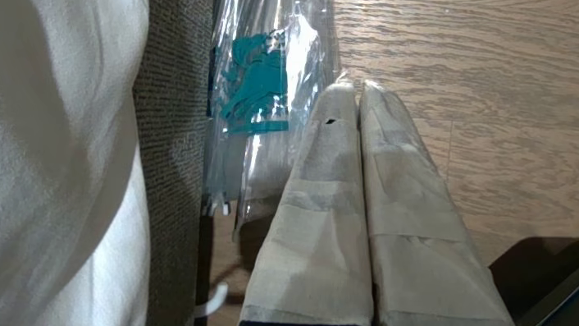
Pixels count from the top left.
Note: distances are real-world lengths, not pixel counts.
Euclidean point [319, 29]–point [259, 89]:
10.2 centimetres
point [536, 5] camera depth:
56.5 centimetres
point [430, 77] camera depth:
58.2 centimetres
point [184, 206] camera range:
42.6 centimetres
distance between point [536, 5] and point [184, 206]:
43.3 centimetres
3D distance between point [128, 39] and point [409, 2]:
40.9 centimetres
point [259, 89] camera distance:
50.0 centimetres
